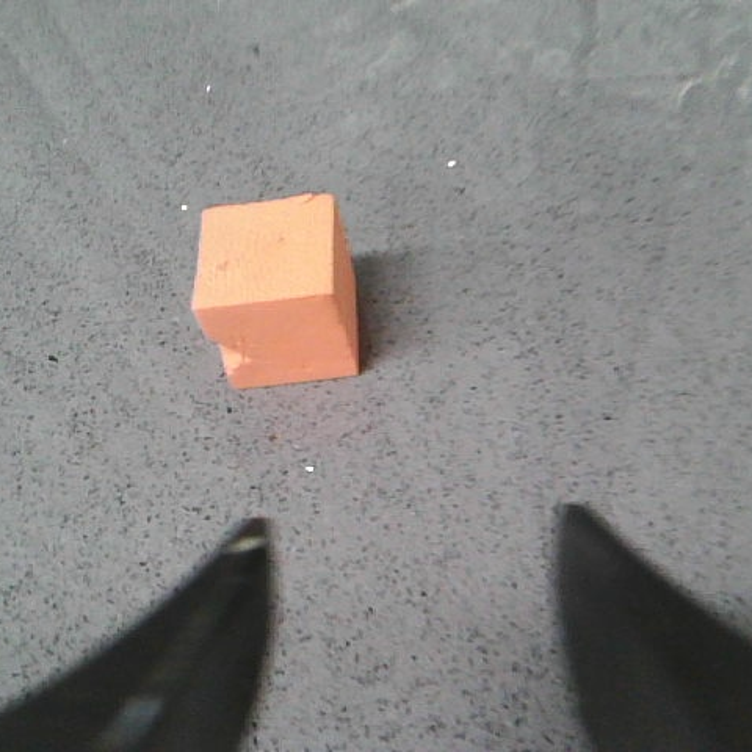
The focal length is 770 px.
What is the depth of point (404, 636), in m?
0.291
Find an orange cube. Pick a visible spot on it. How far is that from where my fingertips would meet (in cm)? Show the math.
Where the fingertips would meet: pixel (430, 569), depth ≈ 11.7 cm
Orange cube: pixel (276, 290), depth ≈ 31.4 cm
Ahead = object depth - fingertip depth = 31.4 - 11.7 = 19.7 cm
Right of the fingertips ≈ -5.8 cm
Down from the fingertips ≈ -5.9 cm
Straight-line distance = sqrt(ahead^2 + right^2 + down^2) = sqrt(19.7^2 + (-5.8)^2 + (-5.9)^2) = 21.4 cm
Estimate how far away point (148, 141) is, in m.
0.481
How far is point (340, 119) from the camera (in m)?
0.472
